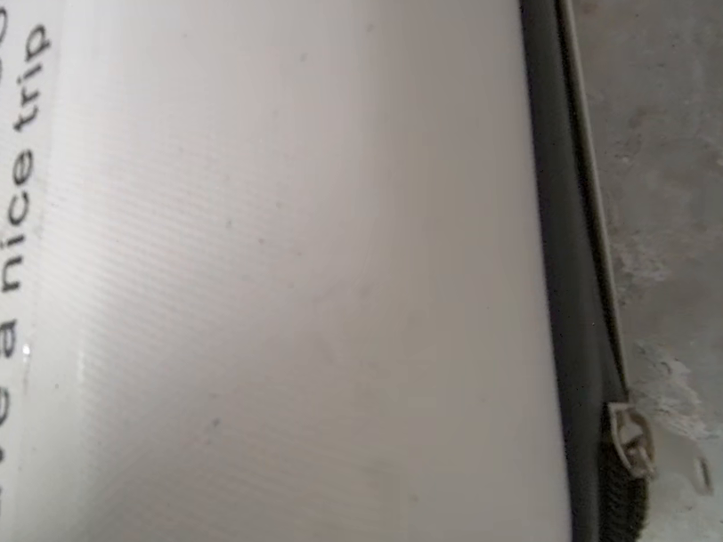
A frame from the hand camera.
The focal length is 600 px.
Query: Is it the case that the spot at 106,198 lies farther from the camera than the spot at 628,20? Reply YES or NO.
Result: NO
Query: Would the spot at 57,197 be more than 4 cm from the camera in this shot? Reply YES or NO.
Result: YES
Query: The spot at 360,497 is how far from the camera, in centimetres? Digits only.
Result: 8.0
